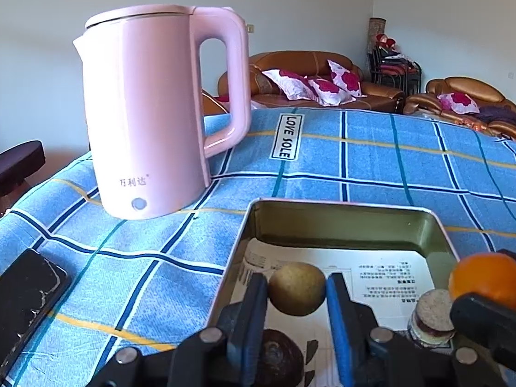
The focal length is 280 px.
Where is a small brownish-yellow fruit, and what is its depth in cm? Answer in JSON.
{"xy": [296, 288], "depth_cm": 11.7}
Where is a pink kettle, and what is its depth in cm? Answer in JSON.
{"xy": [156, 112], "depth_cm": 23.3}
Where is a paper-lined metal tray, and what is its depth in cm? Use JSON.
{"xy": [341, 213], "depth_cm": 22.3}
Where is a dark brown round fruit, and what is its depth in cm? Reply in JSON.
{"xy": [278, 360], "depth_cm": 12.9}
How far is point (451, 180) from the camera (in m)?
0.338
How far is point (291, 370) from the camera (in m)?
0.129
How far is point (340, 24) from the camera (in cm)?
321.0
